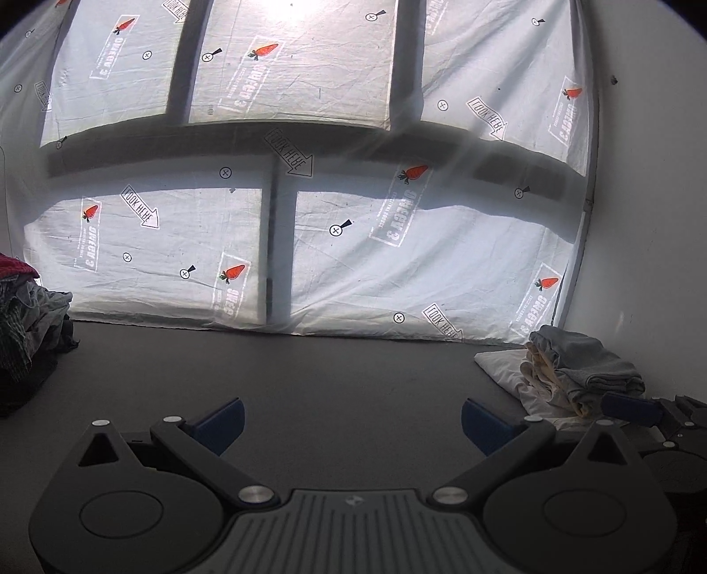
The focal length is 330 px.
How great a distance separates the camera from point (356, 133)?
0.658 meters

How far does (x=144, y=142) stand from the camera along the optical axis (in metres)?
0.613

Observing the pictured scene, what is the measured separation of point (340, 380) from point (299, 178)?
0.454 m

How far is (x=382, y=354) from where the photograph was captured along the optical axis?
0.792 metres

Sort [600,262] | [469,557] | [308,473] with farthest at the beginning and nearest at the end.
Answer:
1. [600,262]
2. [308,473]
3. [469,557]

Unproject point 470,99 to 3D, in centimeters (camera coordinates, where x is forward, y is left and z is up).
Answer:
(63.3, -28.7, 54.1)

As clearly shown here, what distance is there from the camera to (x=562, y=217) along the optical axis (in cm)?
75.2

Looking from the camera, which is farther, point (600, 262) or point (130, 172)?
point (600, 262)

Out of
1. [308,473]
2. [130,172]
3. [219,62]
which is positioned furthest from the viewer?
[130,172]

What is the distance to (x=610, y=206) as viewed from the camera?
26.48 inches

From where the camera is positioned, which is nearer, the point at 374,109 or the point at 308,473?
the point at 308,473

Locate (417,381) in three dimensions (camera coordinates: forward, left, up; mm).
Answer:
(688, -138, -126)

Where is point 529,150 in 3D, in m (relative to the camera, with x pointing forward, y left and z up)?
(0.682, -0.458, 0.445)

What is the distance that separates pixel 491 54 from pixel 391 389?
86.6cm

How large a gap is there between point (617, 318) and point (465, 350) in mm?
446

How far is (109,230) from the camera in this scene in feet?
2.308

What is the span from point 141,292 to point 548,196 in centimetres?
115.8

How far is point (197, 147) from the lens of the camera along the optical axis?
63.8 cm

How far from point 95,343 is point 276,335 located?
19.52 inches

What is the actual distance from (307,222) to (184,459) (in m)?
0.716

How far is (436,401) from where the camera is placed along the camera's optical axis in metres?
0.627

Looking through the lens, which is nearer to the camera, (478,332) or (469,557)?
(469,557)

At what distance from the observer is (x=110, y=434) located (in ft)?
0.243
